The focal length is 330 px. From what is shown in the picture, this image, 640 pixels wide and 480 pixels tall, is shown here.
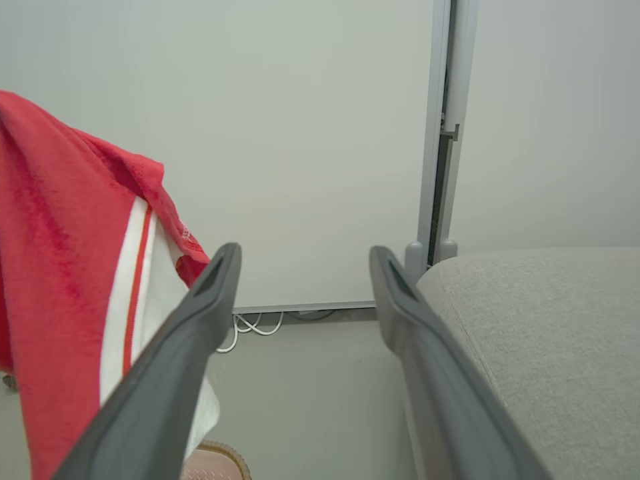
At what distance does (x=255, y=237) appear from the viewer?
29.95 inches

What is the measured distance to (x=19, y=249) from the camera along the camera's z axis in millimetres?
131

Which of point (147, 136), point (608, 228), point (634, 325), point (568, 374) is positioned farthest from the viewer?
point (608, 228)

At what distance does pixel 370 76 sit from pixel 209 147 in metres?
0.351

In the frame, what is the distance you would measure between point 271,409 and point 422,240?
0.500 meters

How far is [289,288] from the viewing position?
2.704ft

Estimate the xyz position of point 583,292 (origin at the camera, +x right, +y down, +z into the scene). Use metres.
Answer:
(0.293, 0.058, 0.365)

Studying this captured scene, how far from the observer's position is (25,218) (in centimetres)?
13.4

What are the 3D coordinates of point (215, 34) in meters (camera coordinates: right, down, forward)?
(-0.193, -0.379, 0.584)

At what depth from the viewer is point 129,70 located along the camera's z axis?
604mm

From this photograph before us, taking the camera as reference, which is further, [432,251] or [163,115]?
[432,251]

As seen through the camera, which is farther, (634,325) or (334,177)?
(334,177)

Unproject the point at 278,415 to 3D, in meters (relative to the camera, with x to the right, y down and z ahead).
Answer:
(-0.085, 0.354, 0.654)

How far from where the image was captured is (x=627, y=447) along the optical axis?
0.709 ft

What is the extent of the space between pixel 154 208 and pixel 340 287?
0.686m

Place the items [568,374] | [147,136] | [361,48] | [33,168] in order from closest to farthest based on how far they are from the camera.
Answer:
[33,168] < [568,374] < [361,48] < [147,136]

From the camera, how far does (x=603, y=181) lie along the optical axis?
0.717 metres

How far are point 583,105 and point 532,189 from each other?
187mm

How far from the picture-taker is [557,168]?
70.4cm

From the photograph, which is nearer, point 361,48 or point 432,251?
point 361,48

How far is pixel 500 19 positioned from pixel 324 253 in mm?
571

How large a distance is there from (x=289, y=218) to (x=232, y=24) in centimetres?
39.1

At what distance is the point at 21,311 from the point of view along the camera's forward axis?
0.419 ft
